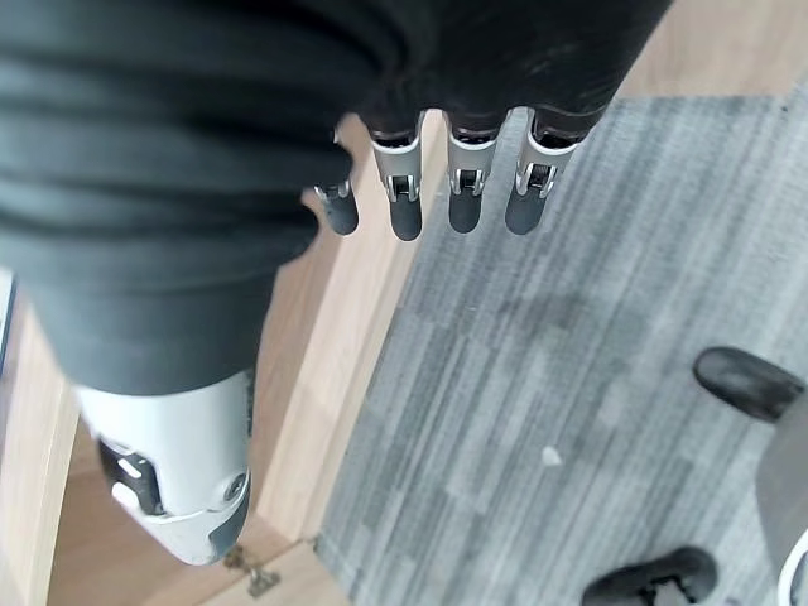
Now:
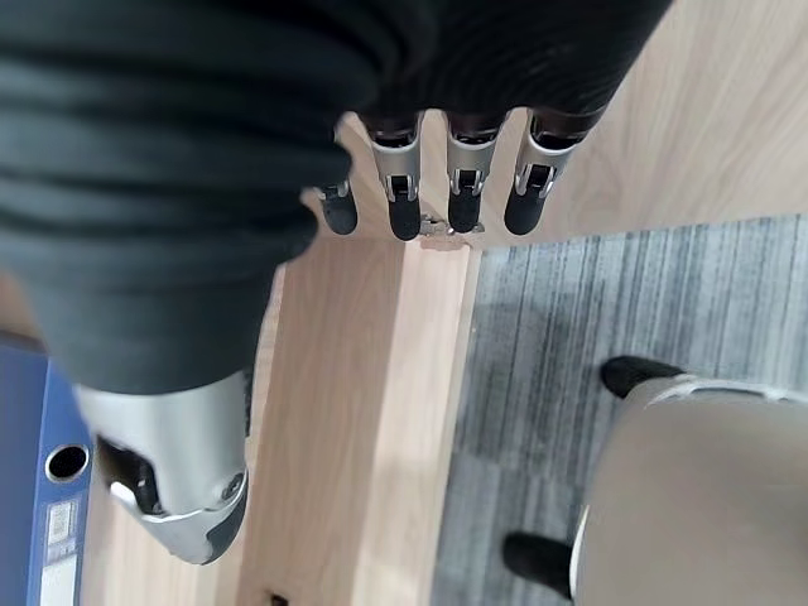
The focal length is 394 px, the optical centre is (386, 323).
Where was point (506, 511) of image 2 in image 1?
[427, 360]
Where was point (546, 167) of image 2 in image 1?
on the gripper
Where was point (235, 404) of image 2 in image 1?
on the gripper
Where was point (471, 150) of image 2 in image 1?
on the gripper
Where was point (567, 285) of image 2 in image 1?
hidden
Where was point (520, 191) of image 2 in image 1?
on the gripper
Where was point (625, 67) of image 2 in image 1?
on the gripper
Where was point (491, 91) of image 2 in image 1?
on the gripper
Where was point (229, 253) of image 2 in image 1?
on the gripper
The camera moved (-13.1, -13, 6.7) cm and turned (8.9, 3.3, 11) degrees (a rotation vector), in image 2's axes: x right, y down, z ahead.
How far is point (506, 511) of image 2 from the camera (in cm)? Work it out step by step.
Match in image 1: (427, 360)
Lens distortion: small
With the camera's turn undone = (427, 360) rotated by (-8.9, -3.3, -11) degrees = (417, 416)
Shift in y = 416 − 511 = -95 px
Pixels from centre = 416 − 323 = 93 px
Depth = (focal length × move down − pixels from centre × move ahead) ÷ shift = (394 × (-13) − 93 × 6.7) ÷ (-95) = (-5122 − 623.1) ÷ (-95) = -5745.1 ÷ (-95) = 60.5 cm
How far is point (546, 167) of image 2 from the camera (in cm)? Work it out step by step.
Match in image 1: it moves with the camera, so can't triangulate
Depth ≈ 14.0 cm
